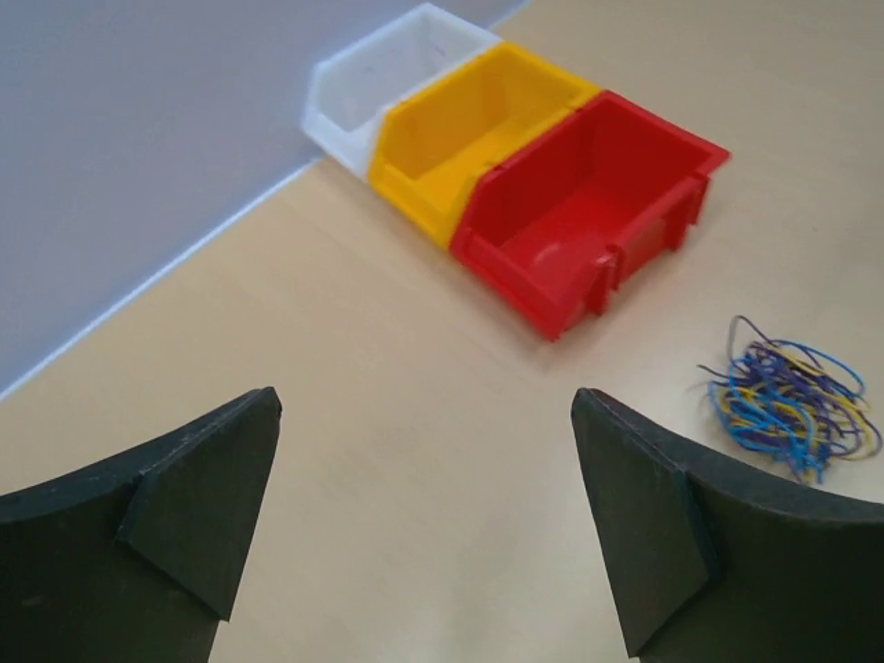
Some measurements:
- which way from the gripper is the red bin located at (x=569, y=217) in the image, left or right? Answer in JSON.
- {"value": "right"}
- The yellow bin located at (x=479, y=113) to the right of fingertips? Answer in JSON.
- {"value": true}
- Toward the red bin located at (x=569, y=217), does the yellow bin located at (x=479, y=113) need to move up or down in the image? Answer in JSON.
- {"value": "down"}
